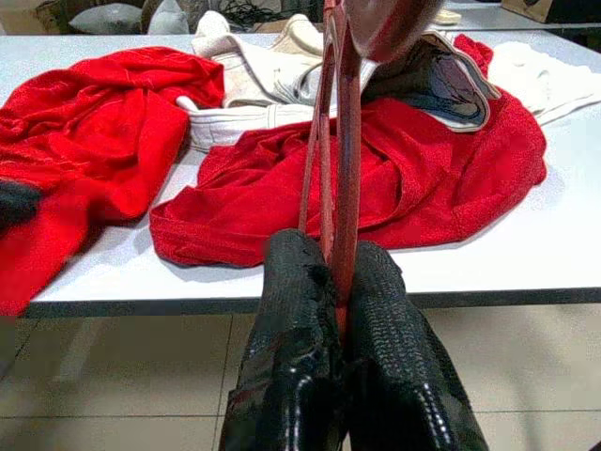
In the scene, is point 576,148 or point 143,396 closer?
point 576,148

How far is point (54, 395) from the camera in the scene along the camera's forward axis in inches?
33.88

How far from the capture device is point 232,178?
29.4cm

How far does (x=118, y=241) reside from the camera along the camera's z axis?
27.0 centimetres

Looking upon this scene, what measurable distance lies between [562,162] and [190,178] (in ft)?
1.142

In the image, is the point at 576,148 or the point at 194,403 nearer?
the point at 576,148

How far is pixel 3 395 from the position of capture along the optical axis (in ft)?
2.833

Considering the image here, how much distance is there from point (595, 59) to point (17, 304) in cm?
78.5

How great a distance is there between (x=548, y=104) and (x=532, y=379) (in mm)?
713

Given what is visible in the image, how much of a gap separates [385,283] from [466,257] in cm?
20.9

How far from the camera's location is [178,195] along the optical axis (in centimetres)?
27.1

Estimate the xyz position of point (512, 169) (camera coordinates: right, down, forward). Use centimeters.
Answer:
(16.3, -4.3, 28.8)

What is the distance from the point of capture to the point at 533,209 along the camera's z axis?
0.295 meters

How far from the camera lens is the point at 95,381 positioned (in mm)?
882

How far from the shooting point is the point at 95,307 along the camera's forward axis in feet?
0.767

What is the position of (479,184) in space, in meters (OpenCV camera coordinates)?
(0.136, -0.031, 0.284)

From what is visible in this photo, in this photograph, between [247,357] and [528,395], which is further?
[528,395]

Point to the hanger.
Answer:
(340, 141)
